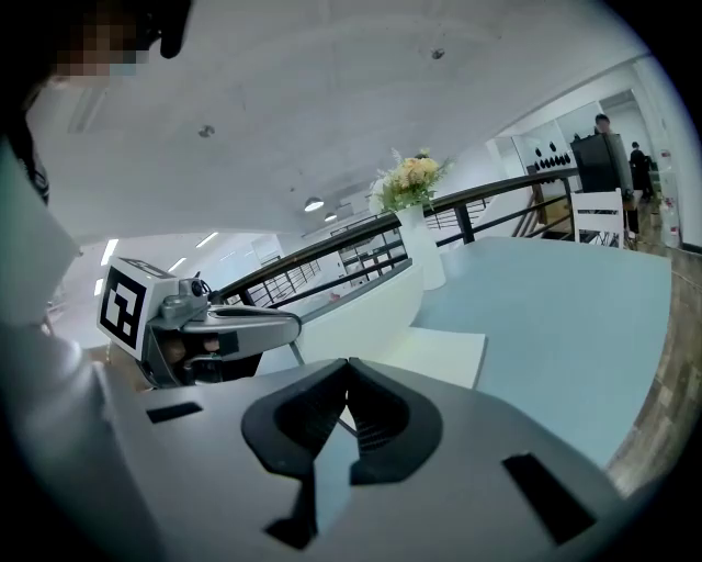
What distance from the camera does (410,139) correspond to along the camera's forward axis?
3520 mm

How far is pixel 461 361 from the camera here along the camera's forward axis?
18.8cm

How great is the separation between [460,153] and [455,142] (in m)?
0.380

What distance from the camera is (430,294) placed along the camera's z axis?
0.423 meters

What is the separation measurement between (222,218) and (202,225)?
501 mm

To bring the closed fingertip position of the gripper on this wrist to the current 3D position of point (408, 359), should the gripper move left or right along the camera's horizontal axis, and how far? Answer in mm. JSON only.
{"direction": "right", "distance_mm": 95}

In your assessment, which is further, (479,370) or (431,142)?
(431,142)

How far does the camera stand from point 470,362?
7.08 inches

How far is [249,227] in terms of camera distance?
11.659 ft

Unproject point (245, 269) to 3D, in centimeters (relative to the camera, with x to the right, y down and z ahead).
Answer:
(-350.1, -22.7, 490.4)

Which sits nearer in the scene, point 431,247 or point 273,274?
point 431,247

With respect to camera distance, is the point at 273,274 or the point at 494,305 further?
the point at 273,274

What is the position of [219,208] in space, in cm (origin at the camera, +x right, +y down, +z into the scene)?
(-247.7, -128.5, 250.4)

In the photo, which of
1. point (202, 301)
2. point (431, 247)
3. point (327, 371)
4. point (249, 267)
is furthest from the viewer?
point (249, 267)

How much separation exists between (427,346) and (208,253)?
6.224m

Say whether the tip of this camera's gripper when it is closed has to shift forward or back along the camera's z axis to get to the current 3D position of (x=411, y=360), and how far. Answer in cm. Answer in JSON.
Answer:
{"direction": "forward", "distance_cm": 12.4}

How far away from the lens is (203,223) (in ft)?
7.393

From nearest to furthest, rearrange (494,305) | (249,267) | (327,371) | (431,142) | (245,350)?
(327,371), (245,350), (494,305), (431,142), (249,267)

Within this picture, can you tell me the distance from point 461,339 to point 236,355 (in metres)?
0.291

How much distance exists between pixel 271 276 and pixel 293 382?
944mm

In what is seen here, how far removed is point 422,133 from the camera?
339.2cm

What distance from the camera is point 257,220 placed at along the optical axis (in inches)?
147.25

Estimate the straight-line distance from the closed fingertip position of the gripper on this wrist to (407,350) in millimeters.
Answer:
191

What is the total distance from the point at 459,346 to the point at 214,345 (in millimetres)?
298

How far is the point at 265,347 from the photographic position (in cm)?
13.0

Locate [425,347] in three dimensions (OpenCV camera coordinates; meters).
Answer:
(0.118, 0.115, 0.244)

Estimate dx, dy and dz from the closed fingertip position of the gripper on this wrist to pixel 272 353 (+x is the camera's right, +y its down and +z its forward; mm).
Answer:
(-223, 172, 323)
